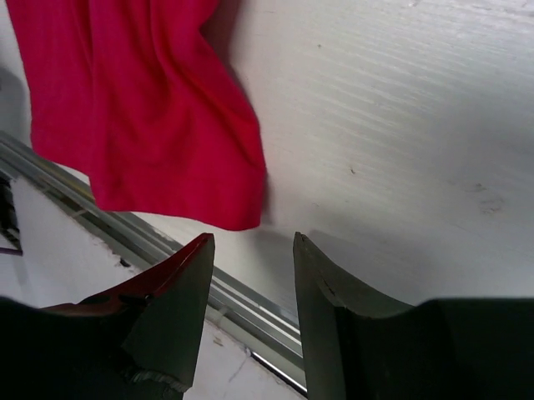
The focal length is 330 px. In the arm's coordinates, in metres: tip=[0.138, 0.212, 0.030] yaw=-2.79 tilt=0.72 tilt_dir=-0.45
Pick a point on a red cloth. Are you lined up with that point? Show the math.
Red cloth: pixel (138, 107)
Spot straight below the gripper: (273, 226)
Gap right in the image ≈ -0.071 m
Gap up in the image ≈ 0.055 m
Image right, in the arm's axes = (cos(yaw), sin(yaw)) = (cos(-2.79), sin(-2.79)) = (-0.939, -0.344)
Image up, in the arm's axes = (-sin(yaw), cos(yaw)) = (0.344, -0.939)
Move = gap right × image right + gap up × image up = -0.071 × (-0.939, -0.344) + 0.055 × (0.344, -0.939) = (0.086, -0.027) m
Goal = tip + move = (0.138, 0.212) + (0.086, -0.027) = (0.224, 0.185) m
Distance to move = √(0.086² + (-0.027)²) = 0.090 m
Lined up (within 0.02 m)? 0.090 ≥ 0.02, so no
